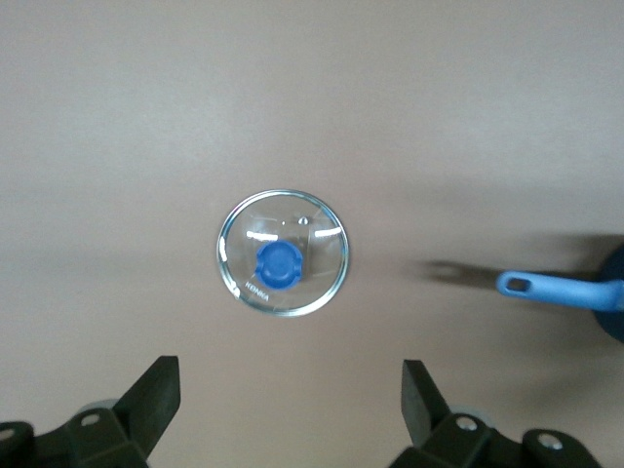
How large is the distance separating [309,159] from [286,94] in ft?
0.275

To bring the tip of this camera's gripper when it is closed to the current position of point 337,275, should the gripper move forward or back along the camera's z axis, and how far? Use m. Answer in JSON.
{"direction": "forward", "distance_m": 0.342}

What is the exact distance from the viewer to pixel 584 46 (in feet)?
1.471

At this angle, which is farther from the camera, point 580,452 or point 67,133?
point 67,133

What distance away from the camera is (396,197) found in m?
0.487

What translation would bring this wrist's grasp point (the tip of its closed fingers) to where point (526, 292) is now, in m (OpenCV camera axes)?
(0.240, -0.003, 0.243)

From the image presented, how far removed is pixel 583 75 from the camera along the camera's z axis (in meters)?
0.455

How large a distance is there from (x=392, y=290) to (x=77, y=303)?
43.5 cm

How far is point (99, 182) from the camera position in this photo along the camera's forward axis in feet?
1.593

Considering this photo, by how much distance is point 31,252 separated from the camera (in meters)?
0.506

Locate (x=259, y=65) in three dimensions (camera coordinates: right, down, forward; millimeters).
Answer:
(-67, -209, 456)

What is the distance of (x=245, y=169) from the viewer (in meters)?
0.481

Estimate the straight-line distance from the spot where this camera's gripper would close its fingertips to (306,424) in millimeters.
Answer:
446

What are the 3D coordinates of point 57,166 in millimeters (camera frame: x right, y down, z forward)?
(-332, -93, 482)

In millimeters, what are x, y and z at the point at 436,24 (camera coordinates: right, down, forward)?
(144, -253, 445)

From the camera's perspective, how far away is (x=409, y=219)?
49.2cm

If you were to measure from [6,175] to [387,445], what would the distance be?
0.645 metres

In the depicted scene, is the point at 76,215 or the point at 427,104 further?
the point at 76,215

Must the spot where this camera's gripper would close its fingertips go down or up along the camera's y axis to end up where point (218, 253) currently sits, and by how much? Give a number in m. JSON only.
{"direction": "up", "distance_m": 0.041}

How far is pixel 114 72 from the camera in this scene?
458mm

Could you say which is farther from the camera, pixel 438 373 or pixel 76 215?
pixel 438 373

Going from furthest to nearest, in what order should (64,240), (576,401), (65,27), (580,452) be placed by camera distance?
(576,401), (64,240), (65,27), (580,452)

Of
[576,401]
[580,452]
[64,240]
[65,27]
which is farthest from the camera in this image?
[576,401]

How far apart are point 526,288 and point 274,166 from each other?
32.6cm

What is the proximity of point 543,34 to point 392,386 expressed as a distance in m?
0.493

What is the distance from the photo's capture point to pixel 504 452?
100mm

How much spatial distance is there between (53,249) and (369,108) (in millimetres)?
456
